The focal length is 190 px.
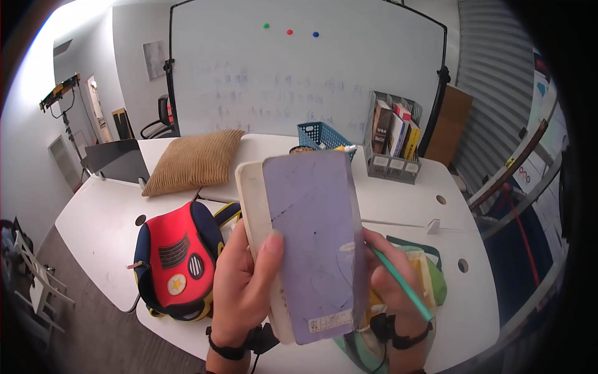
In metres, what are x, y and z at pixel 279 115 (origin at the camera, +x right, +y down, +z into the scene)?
(-0.018, -0.393, 0.894)

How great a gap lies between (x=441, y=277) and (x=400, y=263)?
0.340 metres

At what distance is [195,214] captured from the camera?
1.499 feet

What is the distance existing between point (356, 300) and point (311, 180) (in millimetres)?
144

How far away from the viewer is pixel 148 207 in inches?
24.72

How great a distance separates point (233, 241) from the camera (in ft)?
0.531

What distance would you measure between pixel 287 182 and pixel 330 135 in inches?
28.28

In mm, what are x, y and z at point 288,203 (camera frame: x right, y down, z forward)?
(5, 8, 169)

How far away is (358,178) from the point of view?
732 millimetres

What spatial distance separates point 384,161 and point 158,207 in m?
0.904

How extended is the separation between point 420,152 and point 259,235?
3.278ft

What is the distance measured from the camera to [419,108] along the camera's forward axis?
0.615 metres

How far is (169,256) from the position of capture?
0.437 meters

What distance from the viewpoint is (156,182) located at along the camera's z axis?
62.9cm

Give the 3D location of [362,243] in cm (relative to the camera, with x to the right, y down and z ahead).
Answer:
(9.7, 6.1, 21.7)

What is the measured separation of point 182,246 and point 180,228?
59mm

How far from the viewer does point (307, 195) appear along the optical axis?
171mm

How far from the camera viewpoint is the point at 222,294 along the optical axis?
0.488ft
